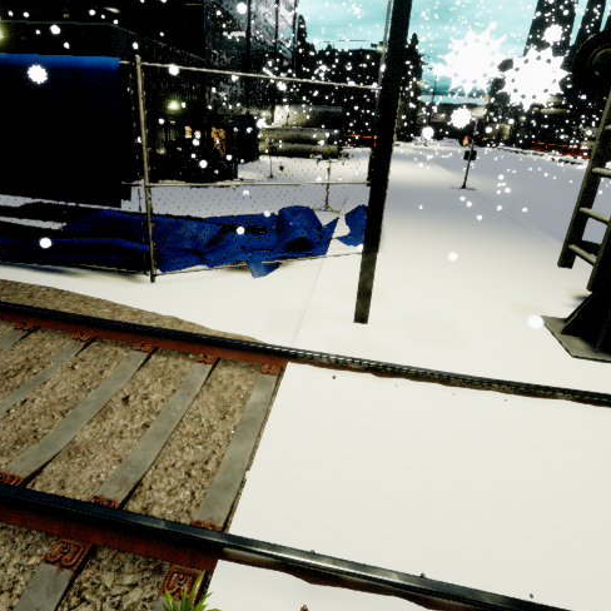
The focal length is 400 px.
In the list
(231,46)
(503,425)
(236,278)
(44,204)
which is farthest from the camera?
(231,46)

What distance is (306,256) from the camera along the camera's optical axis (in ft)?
26.1

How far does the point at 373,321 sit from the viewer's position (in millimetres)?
5310

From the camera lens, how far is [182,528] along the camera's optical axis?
245cm

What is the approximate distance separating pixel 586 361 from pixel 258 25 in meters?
31.3

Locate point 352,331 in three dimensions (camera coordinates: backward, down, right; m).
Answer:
(-5.03, 0.29, 0.57)

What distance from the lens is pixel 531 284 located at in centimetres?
699

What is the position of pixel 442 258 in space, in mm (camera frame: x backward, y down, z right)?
(-7982, -968, 2707)

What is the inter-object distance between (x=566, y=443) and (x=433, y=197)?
12.7 m

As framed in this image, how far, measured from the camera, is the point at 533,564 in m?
2.61

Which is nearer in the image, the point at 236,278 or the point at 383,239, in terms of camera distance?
the point at 236,278

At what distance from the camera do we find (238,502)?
2955 millimetres

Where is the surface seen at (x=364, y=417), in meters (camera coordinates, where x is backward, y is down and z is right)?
(-3.63, 0.96, 0.51)

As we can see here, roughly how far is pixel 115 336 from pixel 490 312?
495 cm

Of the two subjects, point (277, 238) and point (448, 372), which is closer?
point (448, 372)

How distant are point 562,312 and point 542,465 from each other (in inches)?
138

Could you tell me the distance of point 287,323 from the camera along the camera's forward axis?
213 inches

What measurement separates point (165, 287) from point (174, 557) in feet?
14.3

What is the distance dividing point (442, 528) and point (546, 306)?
4609mm

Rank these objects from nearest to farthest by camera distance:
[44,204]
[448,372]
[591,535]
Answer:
[591,535], [448,372], [44,204]

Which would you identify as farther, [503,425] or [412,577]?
[503,425]

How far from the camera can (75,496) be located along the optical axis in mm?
2846

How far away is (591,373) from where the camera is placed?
4.58 meters
